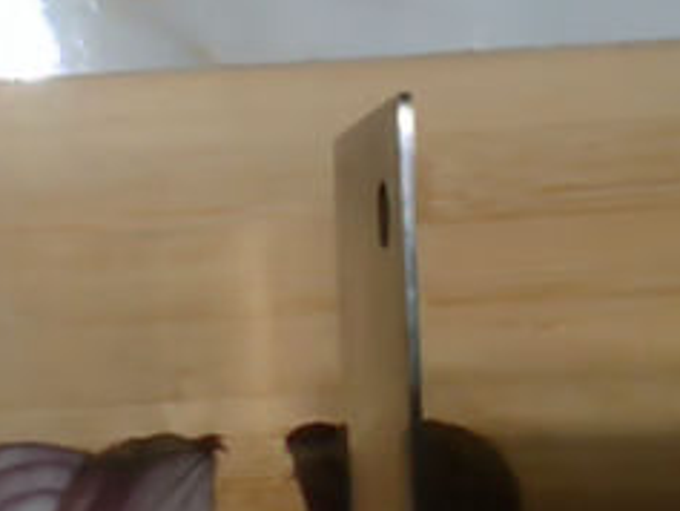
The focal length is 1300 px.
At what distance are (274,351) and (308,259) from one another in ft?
0.077

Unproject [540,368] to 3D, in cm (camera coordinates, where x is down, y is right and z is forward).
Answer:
(2.7, 4.8, 31.9)

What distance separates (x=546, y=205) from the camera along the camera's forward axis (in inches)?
12.53

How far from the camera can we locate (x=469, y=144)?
315 mm

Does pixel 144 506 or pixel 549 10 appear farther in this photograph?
pixel 549 10

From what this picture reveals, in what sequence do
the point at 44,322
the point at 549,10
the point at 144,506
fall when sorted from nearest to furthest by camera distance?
the point at 144,506
the point at 44,322
the point at 549,10

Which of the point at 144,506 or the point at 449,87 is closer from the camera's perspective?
the point at 144,506

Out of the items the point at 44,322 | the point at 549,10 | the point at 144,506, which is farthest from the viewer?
the point at 549,10

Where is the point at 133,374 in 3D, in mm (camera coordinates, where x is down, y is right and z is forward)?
(28, -49, 306)

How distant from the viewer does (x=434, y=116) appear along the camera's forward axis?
31.4 centimetres

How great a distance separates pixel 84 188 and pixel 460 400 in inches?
4.06

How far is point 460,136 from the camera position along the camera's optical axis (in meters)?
0.315

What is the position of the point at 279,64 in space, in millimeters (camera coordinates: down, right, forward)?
(-45, -14, 312)

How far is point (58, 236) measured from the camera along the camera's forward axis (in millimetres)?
303

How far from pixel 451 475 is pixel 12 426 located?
104mm

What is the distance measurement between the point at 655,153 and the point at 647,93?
0.047 ft

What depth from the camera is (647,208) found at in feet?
1.055

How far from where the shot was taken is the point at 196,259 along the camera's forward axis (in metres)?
0.308

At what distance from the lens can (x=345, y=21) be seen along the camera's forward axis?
1.085 feet

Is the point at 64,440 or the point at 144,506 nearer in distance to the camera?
the point at 144,506

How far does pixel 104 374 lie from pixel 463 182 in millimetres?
96

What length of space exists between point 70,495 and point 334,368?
0.071m

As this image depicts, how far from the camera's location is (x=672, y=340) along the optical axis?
1.060ft
